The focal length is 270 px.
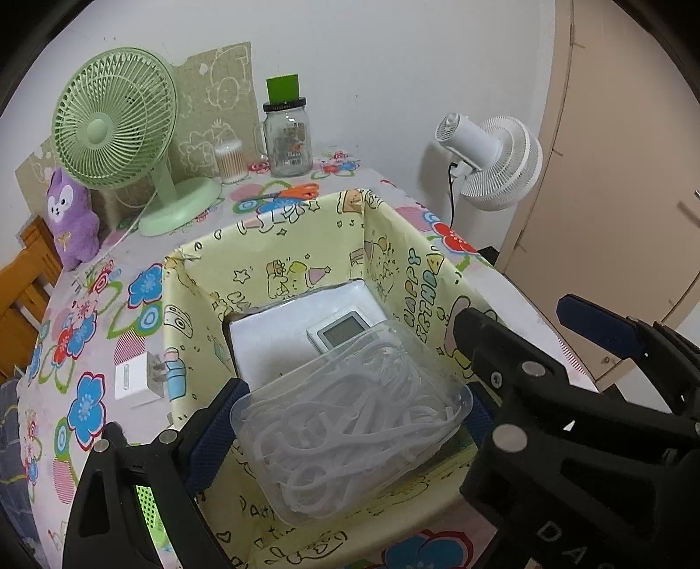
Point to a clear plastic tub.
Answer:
(350, 420)

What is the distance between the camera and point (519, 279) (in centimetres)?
118.2

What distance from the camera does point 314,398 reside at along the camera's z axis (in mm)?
101

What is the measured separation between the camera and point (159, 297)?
10.20 inches

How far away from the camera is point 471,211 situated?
972 millimetres

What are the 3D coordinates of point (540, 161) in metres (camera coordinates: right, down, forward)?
(0.450, -0.345, 0.458)

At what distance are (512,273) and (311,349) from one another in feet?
4.363

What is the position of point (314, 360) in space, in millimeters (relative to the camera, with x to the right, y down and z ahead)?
(-16, 22, 109)

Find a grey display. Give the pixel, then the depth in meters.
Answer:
(337,335), 0.194 meters

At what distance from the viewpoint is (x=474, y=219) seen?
102.7cm

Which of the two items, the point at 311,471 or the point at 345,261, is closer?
the point at 311,471

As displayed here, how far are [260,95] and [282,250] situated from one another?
45.0 cm

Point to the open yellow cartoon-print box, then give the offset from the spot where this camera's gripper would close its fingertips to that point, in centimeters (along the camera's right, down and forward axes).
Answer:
[385,245], offset (2.3, -7.7, 5.4)

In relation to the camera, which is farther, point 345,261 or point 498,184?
point 498,184

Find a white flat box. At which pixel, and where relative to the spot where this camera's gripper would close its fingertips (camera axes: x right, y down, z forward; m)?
(280, 333), offset (-0.060, -0.012, 0.086)

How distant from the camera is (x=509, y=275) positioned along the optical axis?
122.8cm

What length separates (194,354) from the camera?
0.124 m

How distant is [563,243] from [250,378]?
1215mm

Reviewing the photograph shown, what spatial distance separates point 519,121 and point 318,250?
0.668 metres

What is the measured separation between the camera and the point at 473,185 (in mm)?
591

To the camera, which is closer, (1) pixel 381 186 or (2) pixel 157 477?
(2) pixel 157 477
